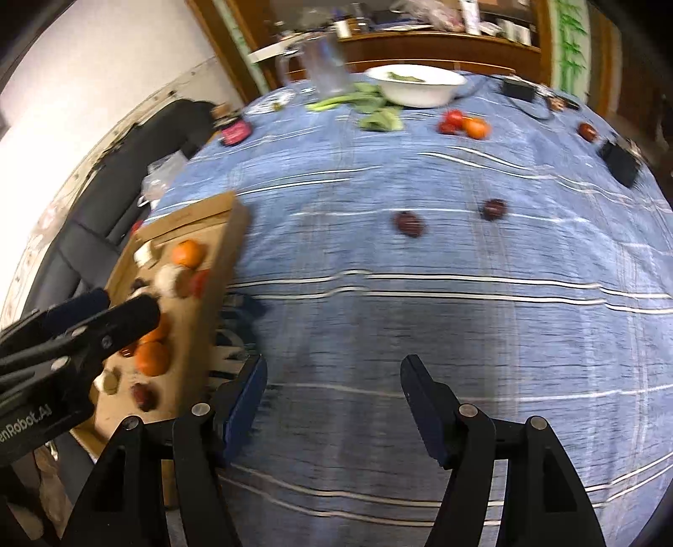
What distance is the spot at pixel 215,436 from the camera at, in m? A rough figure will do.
About 0.06 m from the camera.
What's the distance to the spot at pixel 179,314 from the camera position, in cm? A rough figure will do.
Maybe 23 cm.
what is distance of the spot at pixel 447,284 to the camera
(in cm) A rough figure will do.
17 cm from the camera.
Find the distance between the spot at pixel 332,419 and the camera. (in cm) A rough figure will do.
The camera is 15 cm from the spot at pixel 332,419.
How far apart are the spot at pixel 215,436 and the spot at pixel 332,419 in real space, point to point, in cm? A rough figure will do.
About 10 cm, straight-line.
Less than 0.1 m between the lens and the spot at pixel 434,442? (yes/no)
yes
